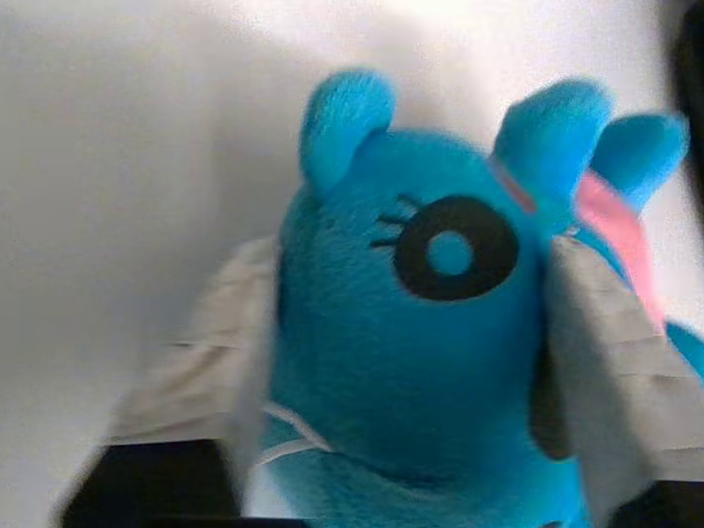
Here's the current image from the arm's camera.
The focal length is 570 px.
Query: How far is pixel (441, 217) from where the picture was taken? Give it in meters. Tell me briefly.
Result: Along the camera's viewing axis, pixel (441, 217) is 0.14 m out.
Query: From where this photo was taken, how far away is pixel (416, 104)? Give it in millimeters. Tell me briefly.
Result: In this image, the depth of pixel (416, 104) is roughly 296 mm.
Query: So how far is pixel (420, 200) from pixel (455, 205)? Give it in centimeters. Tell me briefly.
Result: The distance separating pixel (420, 200) and pixel (455, 205) is roughly 1 cm.
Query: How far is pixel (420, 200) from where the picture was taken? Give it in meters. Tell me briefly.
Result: Looking through the camera, pixel (420, 200) is about 0.14 m away.
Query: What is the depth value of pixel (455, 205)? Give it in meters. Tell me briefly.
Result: In this image, the depth of pixel (455, 205) is roughly 0.14 m.
